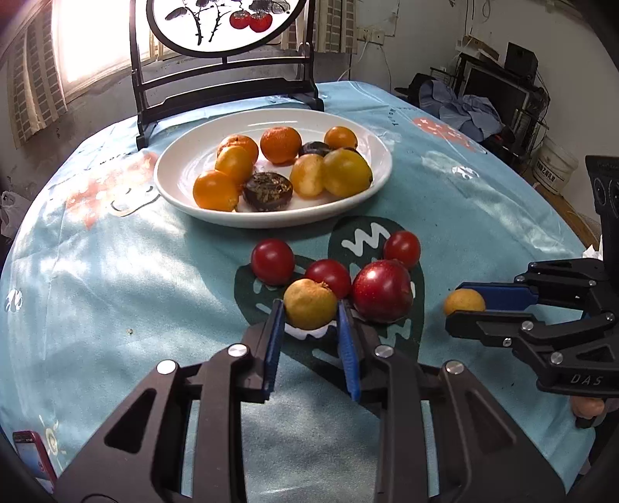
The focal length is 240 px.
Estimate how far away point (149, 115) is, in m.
0.33
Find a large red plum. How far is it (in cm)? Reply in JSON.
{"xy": [382, 290], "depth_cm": 12.8}
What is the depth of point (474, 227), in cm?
21.6
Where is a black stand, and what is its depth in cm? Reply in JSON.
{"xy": [228, 92], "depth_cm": 37.7}
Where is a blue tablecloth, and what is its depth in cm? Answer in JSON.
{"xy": [115, 279], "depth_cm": 14.5}
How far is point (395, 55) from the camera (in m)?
0.96
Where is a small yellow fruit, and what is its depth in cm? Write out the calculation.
Position in the image: (309, 304)
Opposite edges: (284, 304), (337, 304)
Apparent span = 337 - 284 = 53 px
True span ≈ 2.7 cm
Depth = focal length * true span / apparent span = 240 * 2.7 / 53 = 12.2 cm
